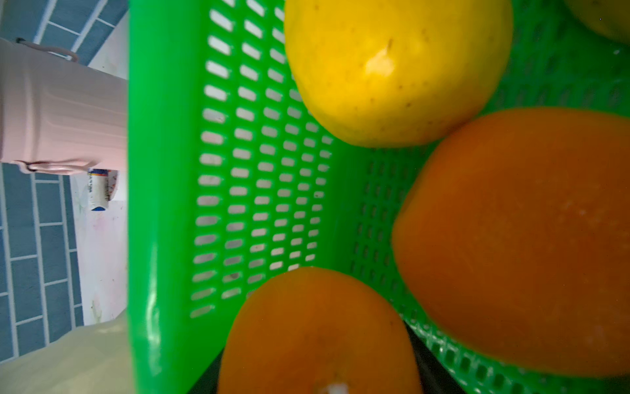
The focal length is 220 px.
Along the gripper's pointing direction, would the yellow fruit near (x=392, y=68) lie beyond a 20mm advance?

No.

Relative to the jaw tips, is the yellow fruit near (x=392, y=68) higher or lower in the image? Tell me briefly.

The yellow fruit near (x=392, y=68) is higher in the image.

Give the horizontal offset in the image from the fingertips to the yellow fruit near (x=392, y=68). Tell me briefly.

My estimate is 21mm to the right.

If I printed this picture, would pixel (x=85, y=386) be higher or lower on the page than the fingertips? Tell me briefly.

In the picture, pixel (x=85, y=386) appears lower than the fingertips.

